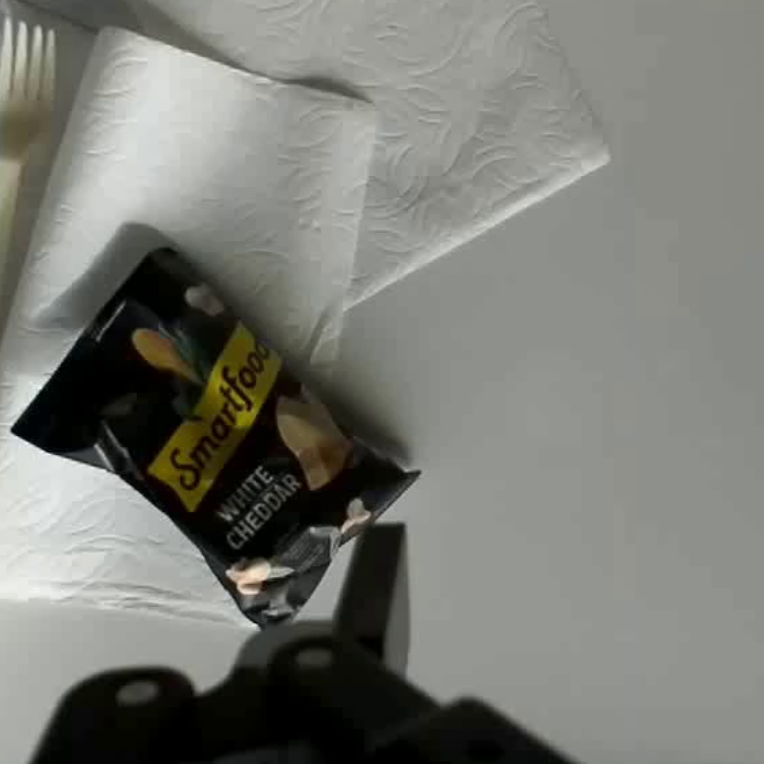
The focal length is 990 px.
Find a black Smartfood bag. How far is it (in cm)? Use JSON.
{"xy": [226, 438], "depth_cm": 47.3}
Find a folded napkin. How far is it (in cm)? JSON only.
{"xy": [213, 152], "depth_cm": 49.4}
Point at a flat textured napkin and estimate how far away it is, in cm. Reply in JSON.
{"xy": [463, 77], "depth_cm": 51.6}
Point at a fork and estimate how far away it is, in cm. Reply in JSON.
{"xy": [11, 140], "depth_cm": 46.9}
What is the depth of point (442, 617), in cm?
56.4
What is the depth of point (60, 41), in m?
0.470
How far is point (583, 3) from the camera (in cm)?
52.2
